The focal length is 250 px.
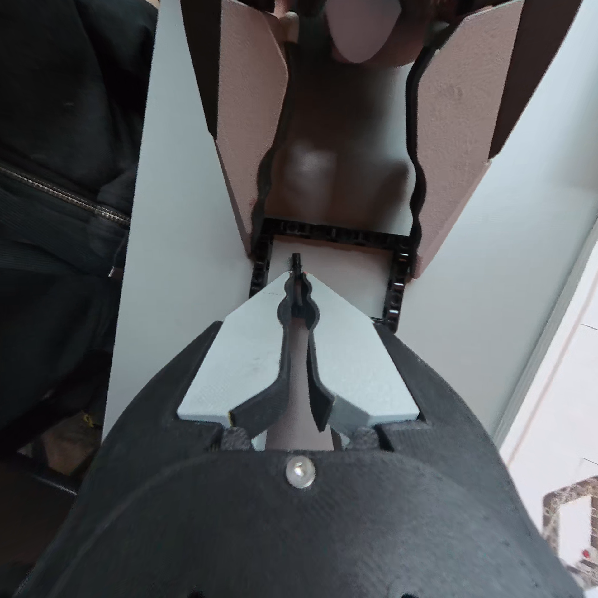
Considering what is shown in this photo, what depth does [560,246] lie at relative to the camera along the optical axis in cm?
13.5

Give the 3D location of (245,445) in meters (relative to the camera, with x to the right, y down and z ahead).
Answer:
(-0.012, 0.033, 0.057)

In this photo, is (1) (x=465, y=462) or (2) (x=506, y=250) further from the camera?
(2) (x=506, y=250)

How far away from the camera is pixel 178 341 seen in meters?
0.167

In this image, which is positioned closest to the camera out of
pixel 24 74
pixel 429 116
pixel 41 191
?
pixel 429 116

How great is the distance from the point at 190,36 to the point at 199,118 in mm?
89

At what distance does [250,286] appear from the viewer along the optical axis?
0.153 m

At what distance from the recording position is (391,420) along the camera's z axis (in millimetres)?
64

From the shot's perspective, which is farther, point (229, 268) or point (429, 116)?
point (229, 268)

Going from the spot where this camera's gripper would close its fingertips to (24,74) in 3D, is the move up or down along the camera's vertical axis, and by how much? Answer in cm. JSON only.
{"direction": "up", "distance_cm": 10.5}

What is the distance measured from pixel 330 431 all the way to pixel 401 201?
0.142 metres

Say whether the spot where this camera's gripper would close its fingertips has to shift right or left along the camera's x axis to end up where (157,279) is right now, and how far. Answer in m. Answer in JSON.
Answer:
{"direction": "left", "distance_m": 0.094}

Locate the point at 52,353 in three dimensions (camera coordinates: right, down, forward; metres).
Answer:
(-0.182, 0.040, 0.185)

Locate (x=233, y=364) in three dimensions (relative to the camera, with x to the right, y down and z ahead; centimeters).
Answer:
(-2.0, 2.0, 7.8)

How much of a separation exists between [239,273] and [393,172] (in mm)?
110

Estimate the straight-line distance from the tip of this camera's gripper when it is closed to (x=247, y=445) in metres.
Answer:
0.107

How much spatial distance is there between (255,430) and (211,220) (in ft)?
0.442

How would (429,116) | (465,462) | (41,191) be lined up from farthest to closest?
1. (41,191)
2. (429,116)
3. (465,462)

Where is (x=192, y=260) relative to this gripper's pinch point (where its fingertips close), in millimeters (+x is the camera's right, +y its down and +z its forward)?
(-70, -11, 12)

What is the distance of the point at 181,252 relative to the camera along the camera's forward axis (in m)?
0.166

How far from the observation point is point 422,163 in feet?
0.310

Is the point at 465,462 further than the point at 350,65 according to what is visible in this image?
No

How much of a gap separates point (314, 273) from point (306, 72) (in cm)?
12.2

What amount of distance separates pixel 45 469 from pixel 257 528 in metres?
0.332

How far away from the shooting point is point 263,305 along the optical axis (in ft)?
0.346

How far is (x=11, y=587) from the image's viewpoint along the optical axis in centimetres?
23.2

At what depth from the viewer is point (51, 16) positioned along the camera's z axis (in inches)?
5.25
